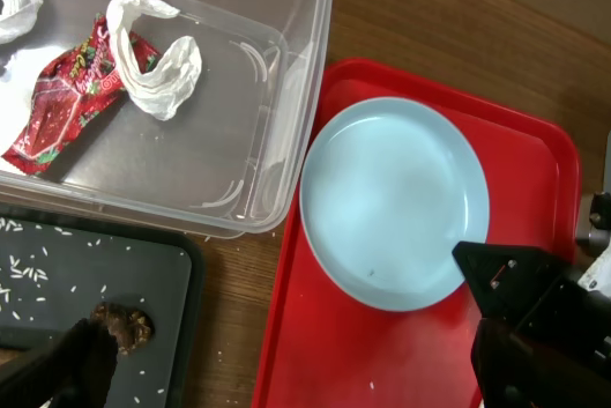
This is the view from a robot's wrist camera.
Query: For the fingers to point straight at the red wrapper seen at column 79, row 87, how much horizontal and vertical travel is needed?
[a] right 6 in and up 1 in
[b] left 6 in and down 1 in
[c] right 6 in and down 1 in
[d] left 6 in and up 1 in
Result: [d]
Query: Relative to the TCP, is the brown food scrap seen at column 127, row 324 off to the right?
[a] No
[b] Yes
Result: [a]
Query: Along the approach axis only, how far from the fingertips to the round light blue plate seen at column 394, row 192?
[a] 5 in
[b] 3 in
[c] 17 in
[d] 10 in
Result: [d]
Query: Am I to the right of the round light blue plate seen at column 394, row 192, meaning I should slide left?
[a] No
[b] Yes
Result: [a]
